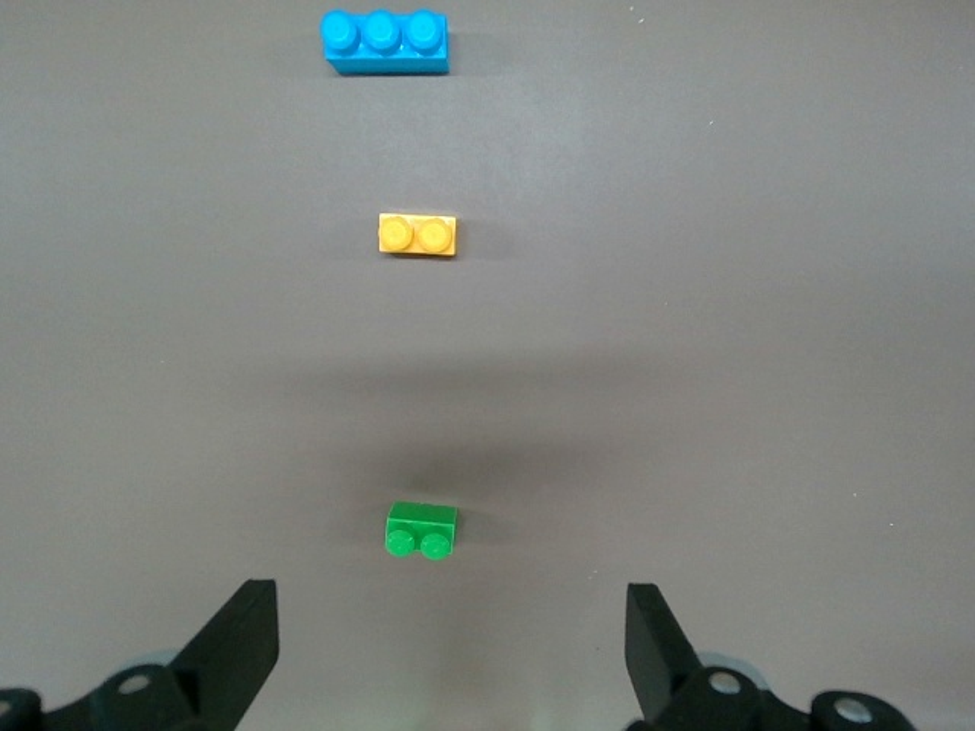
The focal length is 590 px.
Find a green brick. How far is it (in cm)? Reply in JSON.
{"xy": [418, 526], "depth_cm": 53.9}
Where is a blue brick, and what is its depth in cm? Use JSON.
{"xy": [381, 41], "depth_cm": 44.0}
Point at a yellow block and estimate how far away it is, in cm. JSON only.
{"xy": [404, 232], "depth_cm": 47.7}
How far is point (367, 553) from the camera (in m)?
0.588
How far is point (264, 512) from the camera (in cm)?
57.6
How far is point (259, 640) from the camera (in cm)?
14.5
